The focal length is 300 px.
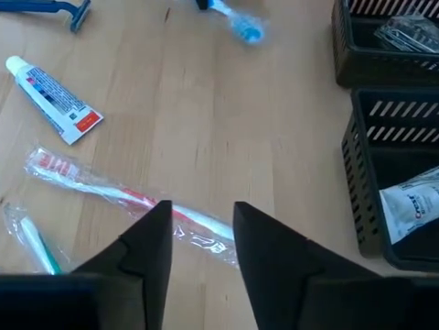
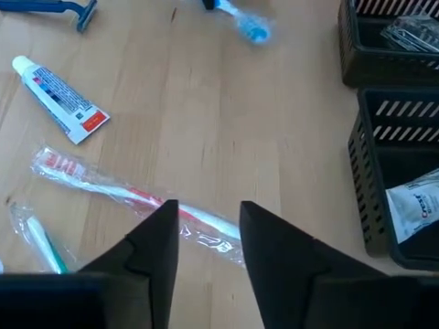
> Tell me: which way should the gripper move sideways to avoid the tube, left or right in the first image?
Right
